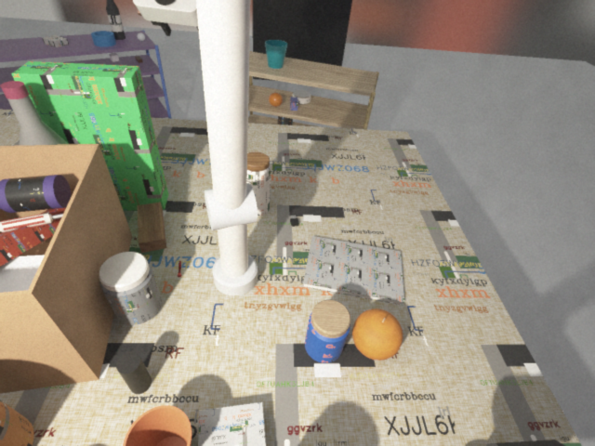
Can you tell how far the point at <79, 276> is from the camera? (Unit: millimetres)
464
Let me know the depth of the point at <213, 334>. (Unit: millimetres)
570
What's the range from the camera to the jar @ <259, 179>? (Unit: millimetres)
714
Please report the distance between the lens and the book @ <354, 270>. (Unit: millimetres)
681
Tell me the distance from the viewpoint to the box @ <102, 120>. (Unit: millimetres)
621
